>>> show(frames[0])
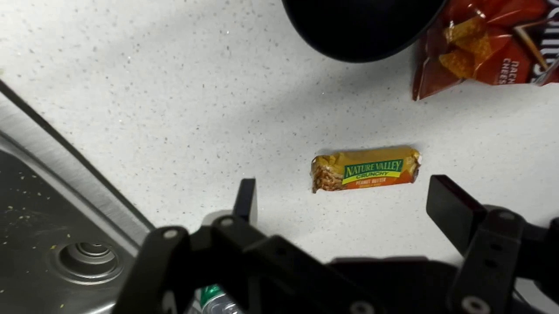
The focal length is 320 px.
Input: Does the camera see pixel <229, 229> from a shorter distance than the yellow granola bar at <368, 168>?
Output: Yes.
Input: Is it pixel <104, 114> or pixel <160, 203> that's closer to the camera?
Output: Pixel <104, 114>.
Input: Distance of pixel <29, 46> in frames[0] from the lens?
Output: Roughly 0.249 m.
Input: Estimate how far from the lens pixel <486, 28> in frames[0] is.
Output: Roughly 0.258 m.
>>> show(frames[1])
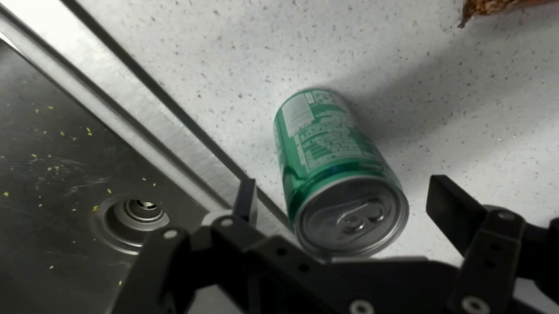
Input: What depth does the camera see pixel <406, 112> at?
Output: Roughly 0.245 m.
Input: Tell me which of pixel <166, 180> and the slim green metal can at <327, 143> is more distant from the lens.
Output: Pixel <166, 180>.
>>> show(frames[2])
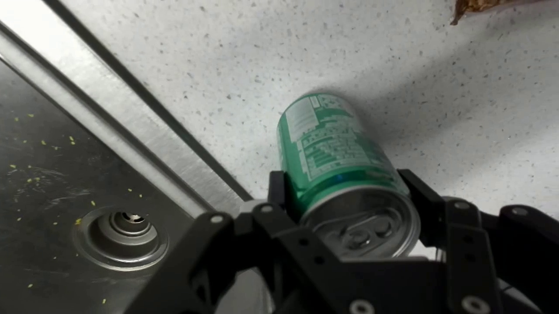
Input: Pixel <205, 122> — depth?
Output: Roughly 0.225 m.
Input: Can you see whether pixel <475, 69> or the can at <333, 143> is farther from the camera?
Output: Pixel <475, 69>.
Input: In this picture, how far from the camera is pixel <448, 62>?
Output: Roughly 0.222 m.
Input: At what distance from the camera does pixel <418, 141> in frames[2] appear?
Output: Roughly 0.254 m.
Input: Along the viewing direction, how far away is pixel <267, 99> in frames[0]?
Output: Roughly 0.302 m.
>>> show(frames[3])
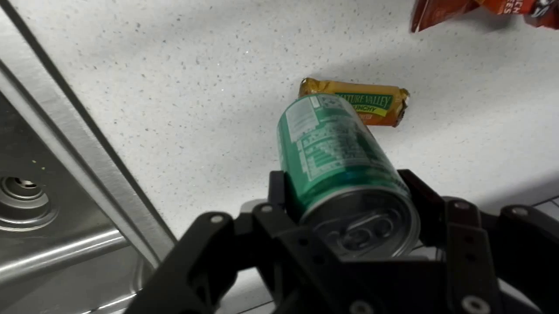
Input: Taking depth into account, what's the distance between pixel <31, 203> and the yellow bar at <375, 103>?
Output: Roughly 0.385 m.
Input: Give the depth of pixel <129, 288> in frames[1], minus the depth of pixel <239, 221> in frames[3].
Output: -0.039 m.
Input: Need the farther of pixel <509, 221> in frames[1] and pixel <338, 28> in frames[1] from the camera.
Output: Pixel <338, 28> in frames[1].
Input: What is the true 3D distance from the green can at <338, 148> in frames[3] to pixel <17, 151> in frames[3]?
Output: Roughly 0.323 m.
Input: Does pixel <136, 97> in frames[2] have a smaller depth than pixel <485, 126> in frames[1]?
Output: Yes.
